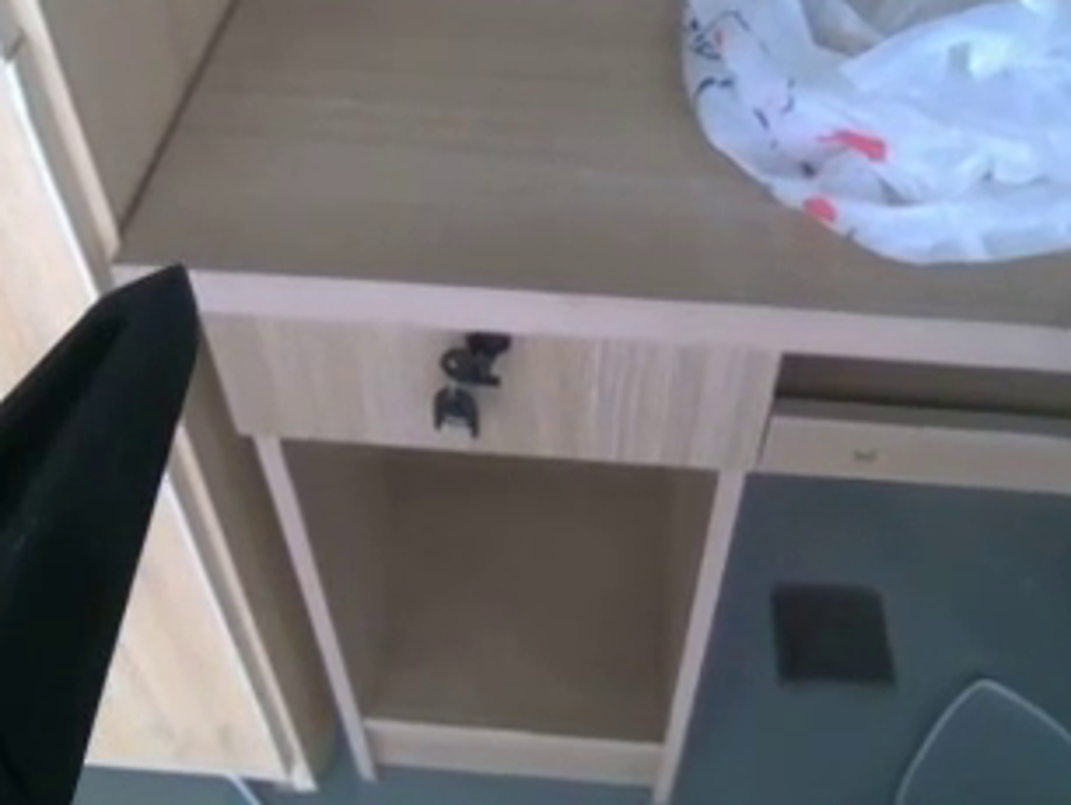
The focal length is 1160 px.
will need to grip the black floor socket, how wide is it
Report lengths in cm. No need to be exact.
11 centimeters
